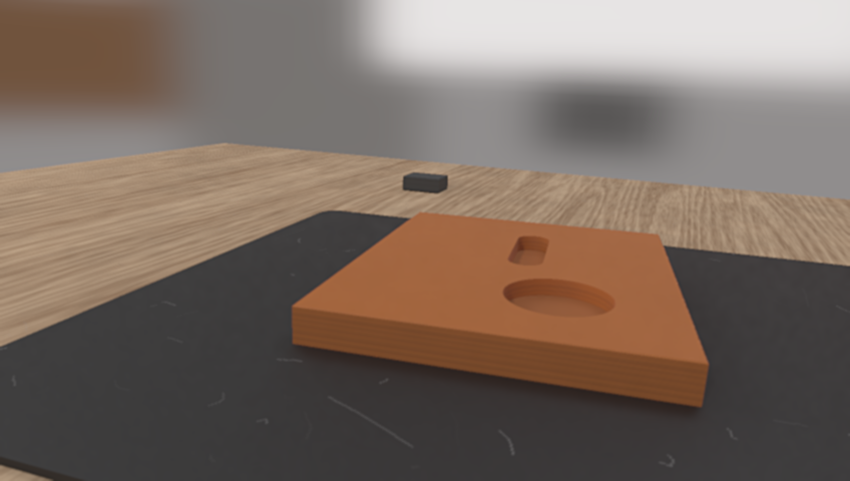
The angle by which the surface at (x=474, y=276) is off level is 0°.
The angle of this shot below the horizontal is 15°.
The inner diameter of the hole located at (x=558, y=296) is 4 centimeters.
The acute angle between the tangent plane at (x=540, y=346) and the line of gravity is 1°.
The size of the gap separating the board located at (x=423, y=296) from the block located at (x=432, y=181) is 16 centimeters.
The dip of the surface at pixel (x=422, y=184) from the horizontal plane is 90°.
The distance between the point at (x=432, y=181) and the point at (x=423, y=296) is 32 centimeters.
